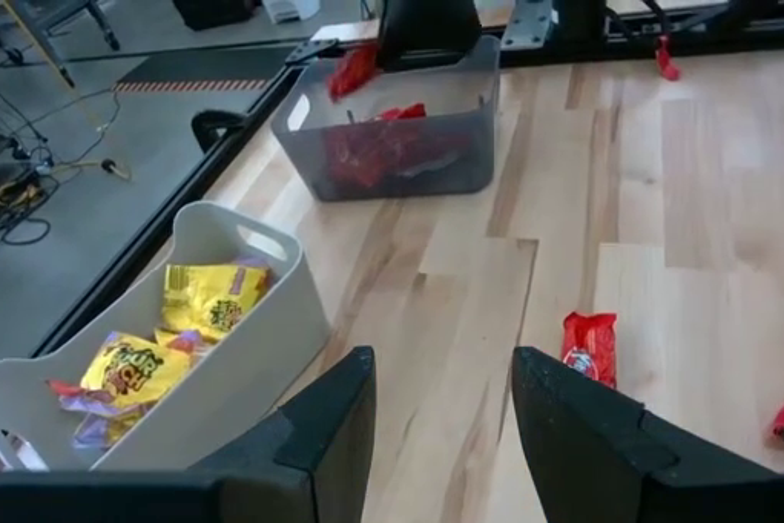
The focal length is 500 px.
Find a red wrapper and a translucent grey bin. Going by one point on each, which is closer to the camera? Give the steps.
Red wrapper: at (588, 330), depth ≈ 30.4 cm
Translucent grey bin: at (362, 158), depth ≈ 43.0 cm
Comparison: 30.4 < 43.0
Closer to the camera: red wrapper
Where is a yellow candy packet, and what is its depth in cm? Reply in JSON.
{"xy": [214, 292], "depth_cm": 36.2}
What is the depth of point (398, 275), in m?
0.39
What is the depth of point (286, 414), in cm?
7.3
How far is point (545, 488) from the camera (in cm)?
8.8
